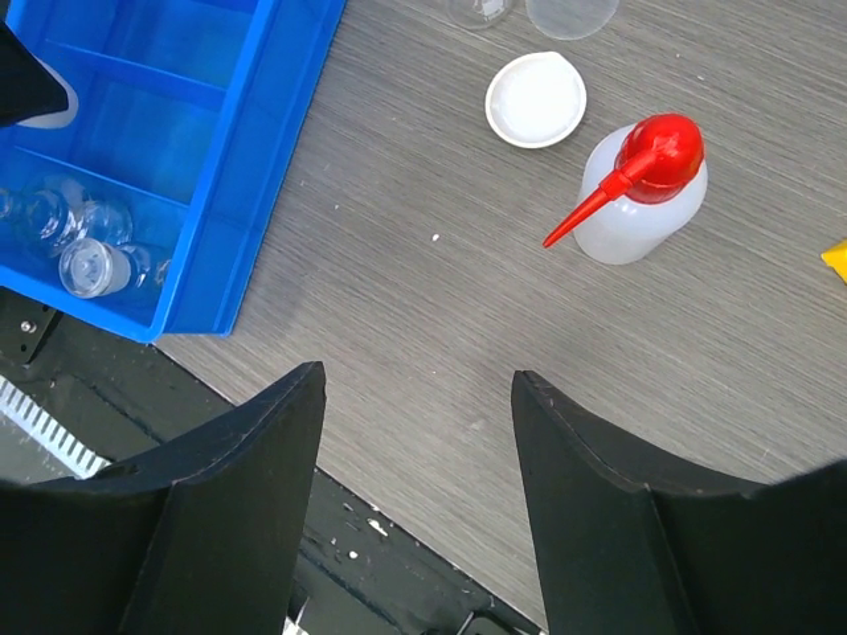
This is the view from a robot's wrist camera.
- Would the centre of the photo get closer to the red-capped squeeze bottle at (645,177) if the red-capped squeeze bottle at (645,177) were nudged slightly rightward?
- no
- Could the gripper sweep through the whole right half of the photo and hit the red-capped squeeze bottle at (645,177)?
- yes
